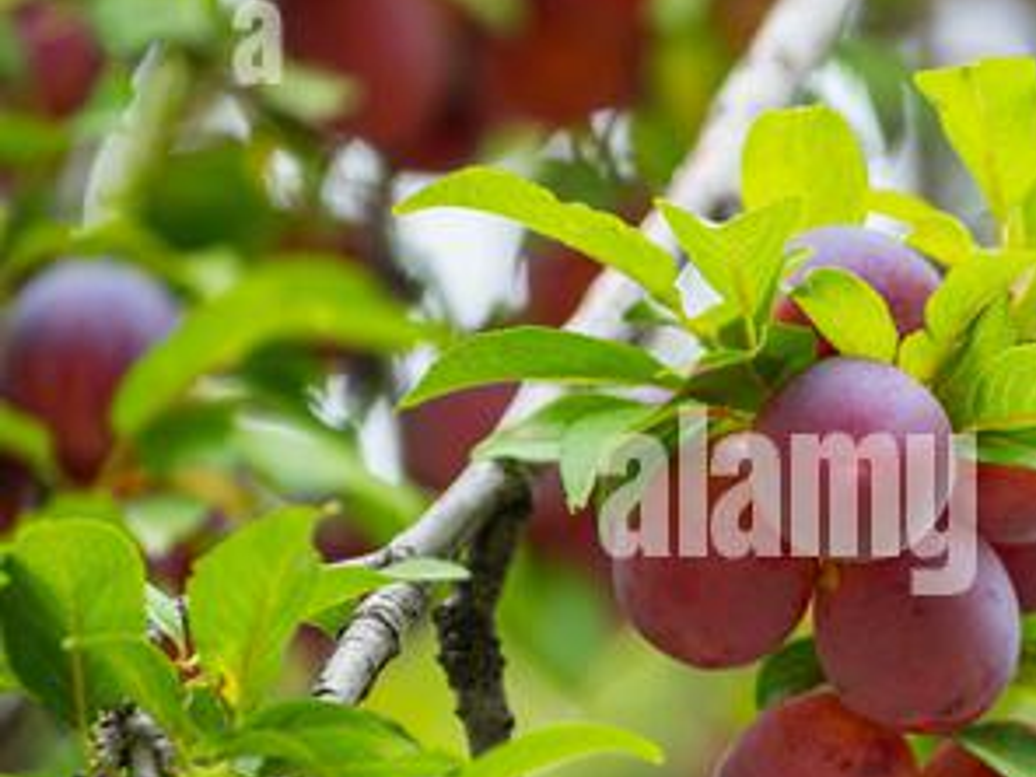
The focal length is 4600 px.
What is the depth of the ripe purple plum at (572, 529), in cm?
111.9
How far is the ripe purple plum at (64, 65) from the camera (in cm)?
108.2
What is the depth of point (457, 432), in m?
1.112
